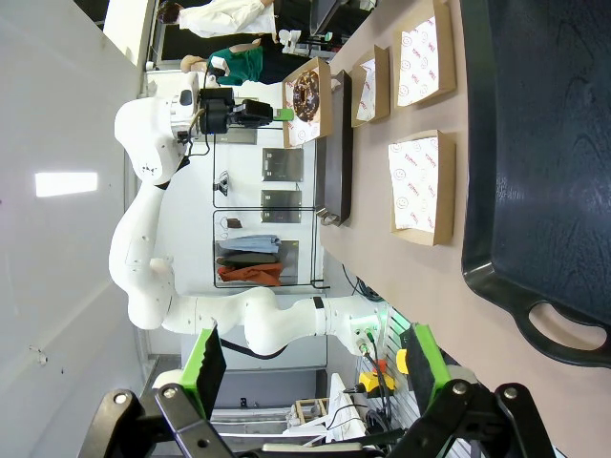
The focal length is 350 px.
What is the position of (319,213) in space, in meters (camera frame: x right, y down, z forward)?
(0.028, -0.071, 1.037)

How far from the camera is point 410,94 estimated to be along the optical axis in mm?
472

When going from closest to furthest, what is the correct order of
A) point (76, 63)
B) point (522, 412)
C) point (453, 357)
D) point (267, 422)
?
point (522, 412)
point (453, 357)
point (76, 63)
point (267, 422)

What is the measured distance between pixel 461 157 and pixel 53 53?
288.8 cm

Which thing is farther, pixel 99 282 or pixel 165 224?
pixel 165 224

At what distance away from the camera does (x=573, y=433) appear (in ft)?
0.634

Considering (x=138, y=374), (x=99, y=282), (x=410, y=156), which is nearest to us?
(x=410, y=156)

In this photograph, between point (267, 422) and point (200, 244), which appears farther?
point (200, 244)

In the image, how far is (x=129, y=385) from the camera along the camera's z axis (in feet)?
11.385

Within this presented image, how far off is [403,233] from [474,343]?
207 mm

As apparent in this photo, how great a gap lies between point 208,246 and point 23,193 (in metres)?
2.538

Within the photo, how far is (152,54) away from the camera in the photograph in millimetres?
4009

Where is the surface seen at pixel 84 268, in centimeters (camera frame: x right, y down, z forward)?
(-206.4, 29.0, 270.0)

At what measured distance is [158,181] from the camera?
63.1cm

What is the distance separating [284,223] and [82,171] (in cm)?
241.3

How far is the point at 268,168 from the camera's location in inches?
168.03

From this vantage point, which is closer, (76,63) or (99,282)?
(76,63)

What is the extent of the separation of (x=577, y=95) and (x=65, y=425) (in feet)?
10.821

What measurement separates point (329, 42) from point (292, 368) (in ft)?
13.085

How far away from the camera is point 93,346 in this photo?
274.4cm

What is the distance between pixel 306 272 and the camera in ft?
14.178

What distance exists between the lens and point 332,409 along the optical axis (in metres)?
1.219

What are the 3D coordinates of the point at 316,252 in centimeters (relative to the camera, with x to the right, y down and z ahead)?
(8.0, 19.3, 432.8)
